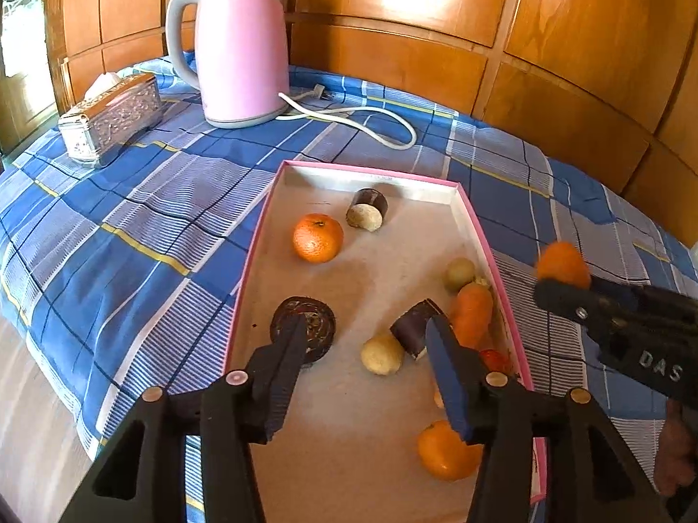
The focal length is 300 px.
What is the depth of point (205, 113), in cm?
38.2
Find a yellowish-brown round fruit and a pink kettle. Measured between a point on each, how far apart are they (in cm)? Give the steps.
Yellowish-brown round fruit: pixel (382, 354), depth ~ 17.0 cm
Pink kettle: pixel (242, 77), depth ~ 34.1 cm
Offset across the image ~ 34.7 cm
Depth offset = 34.1 - 17.0 = 17.1 cm
Distance = sqrt(offset across the image**2 + depth offset**2) = sqrt(34.7**2 + 17.1**2) = 38.7 cm
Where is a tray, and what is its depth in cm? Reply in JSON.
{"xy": [342, 467], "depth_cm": 13.5}
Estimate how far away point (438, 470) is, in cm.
12.1
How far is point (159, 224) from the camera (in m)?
0.243
